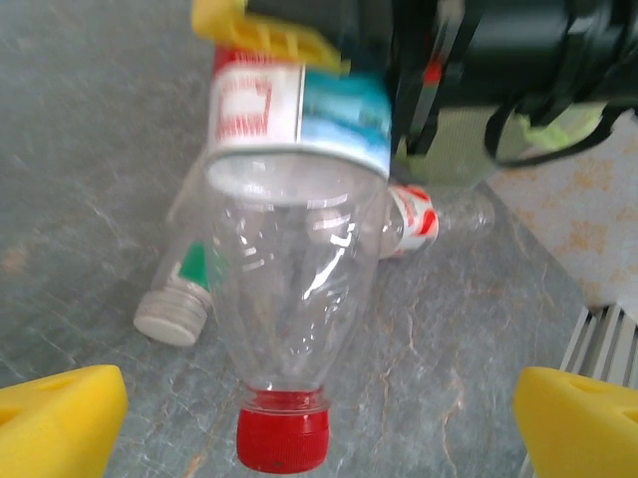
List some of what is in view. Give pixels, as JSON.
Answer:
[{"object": "clear red-capped bottle", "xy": [291, 248]}]

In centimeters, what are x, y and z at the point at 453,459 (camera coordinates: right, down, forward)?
(11.2, 17.7, 31.3)

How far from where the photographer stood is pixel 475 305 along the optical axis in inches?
16.79

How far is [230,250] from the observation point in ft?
0.440

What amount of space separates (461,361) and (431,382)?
1.92 inches

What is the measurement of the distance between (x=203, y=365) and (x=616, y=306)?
60.9 centimetres

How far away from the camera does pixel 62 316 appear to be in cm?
23.9

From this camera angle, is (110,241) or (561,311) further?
(561,311)

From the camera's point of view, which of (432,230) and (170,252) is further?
(432,230)

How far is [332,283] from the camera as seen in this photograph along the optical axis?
12.9cm

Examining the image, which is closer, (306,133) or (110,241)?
(306,133)

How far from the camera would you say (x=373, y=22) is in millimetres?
121

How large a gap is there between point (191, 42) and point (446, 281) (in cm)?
38.8

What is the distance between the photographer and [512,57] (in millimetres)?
139

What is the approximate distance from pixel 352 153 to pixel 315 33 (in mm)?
39

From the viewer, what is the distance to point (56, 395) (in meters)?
0.073

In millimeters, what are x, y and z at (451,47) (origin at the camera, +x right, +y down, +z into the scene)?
(44, -63, 126)

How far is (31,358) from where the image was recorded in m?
0.221
